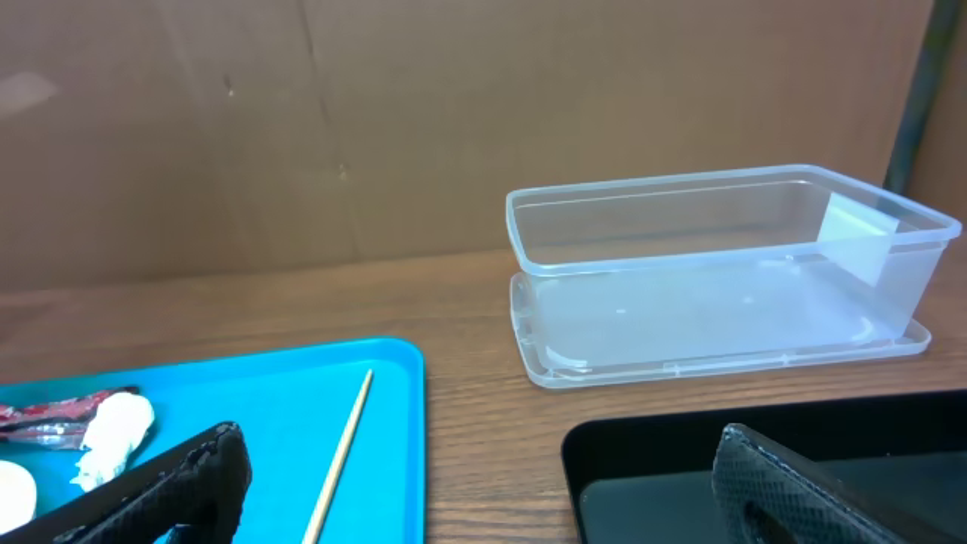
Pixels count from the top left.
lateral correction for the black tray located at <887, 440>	Right by 24.8 cm.
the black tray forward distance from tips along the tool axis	15.6 cm.
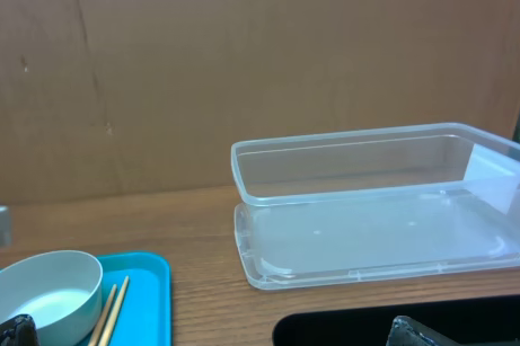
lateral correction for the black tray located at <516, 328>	Right by 24.8 cm.
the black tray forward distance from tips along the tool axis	15.6 cm.
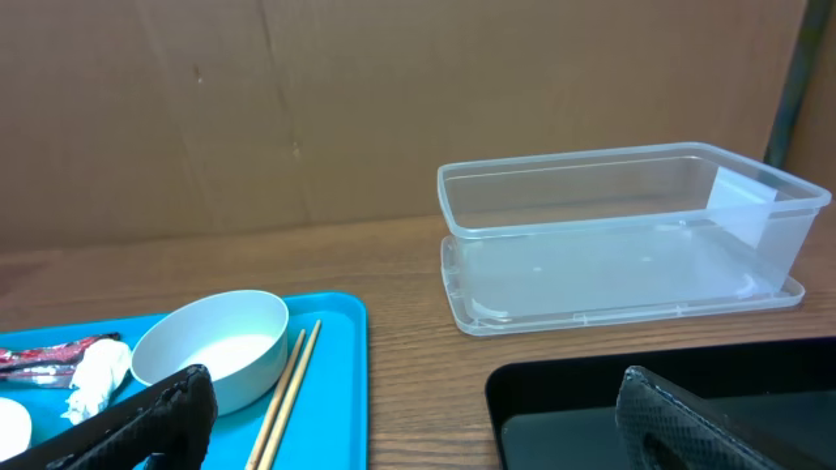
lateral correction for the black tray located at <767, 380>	Right by 24.7 cm.
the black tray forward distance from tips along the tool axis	15.5 cm.
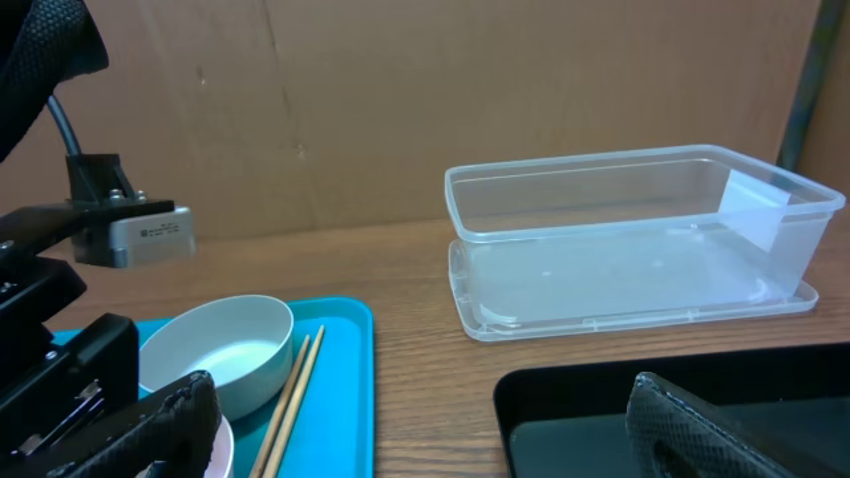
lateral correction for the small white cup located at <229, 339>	Left by 18.2 cm.
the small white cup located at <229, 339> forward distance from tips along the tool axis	25.3 cm.
